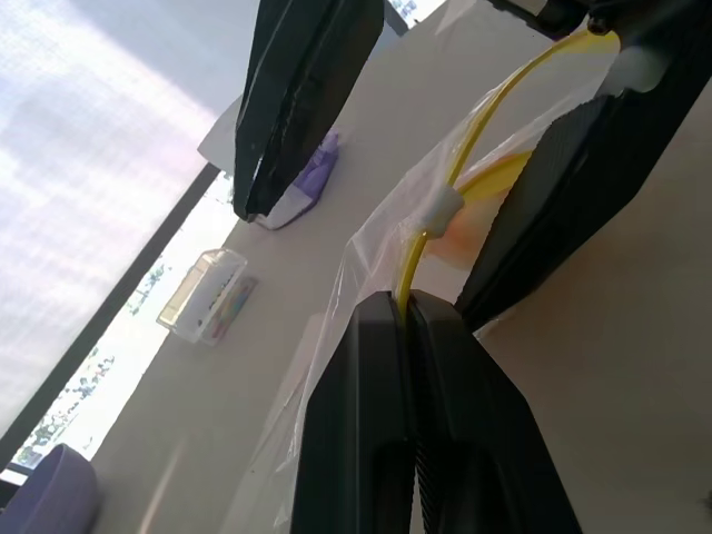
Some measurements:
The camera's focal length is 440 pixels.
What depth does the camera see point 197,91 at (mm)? approx. 875 mm
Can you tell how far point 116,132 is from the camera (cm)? approx. 79.1 cm
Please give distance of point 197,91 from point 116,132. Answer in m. approx. 0.181 m
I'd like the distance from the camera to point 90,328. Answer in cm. approx. 75.8 cm
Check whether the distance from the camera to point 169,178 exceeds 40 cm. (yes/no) yes
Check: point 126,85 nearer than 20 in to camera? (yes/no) no
